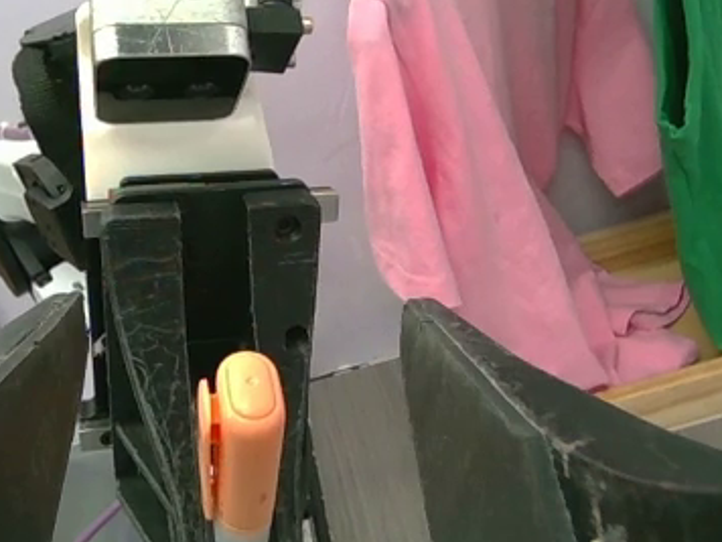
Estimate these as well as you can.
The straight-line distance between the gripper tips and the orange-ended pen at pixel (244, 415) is 3 cm.
